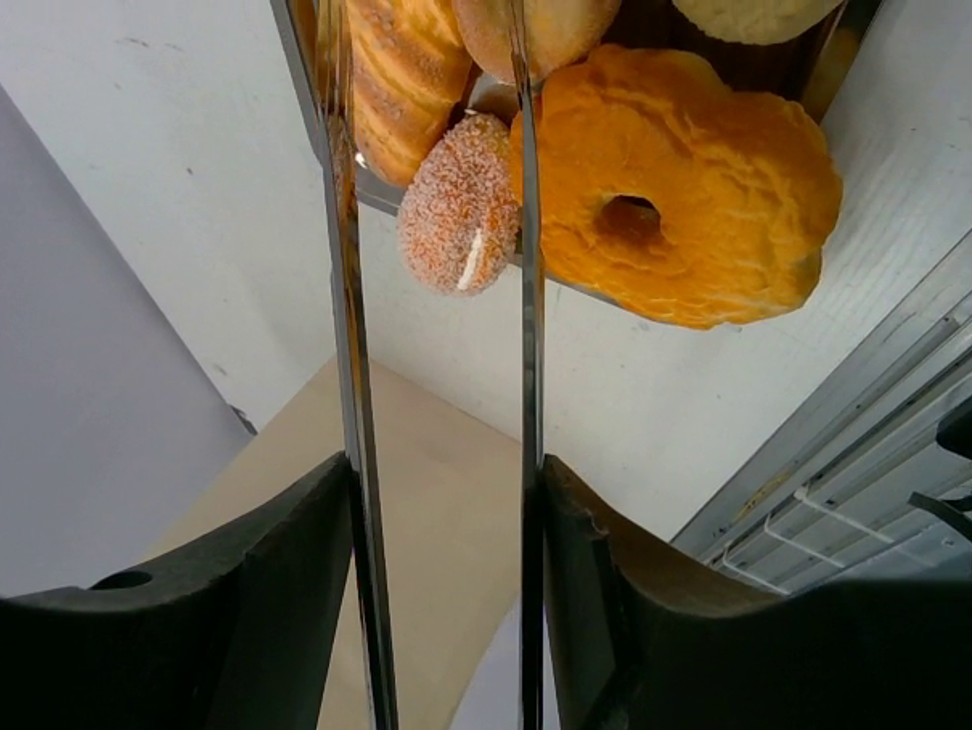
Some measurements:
After mirroring the image left-to-right, would the pinkish sugared round bun sit to the right or left of the ridged pastry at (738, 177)?
Right.
A person facing the same way as the camera: which side of the pinkish sugared round bun is the ridged pastry on for them, left or right?
Right.
Would the camera flash's light be weaker by the time it reached the pinkish sugared round bun than at the ridged pastry?
Yes.
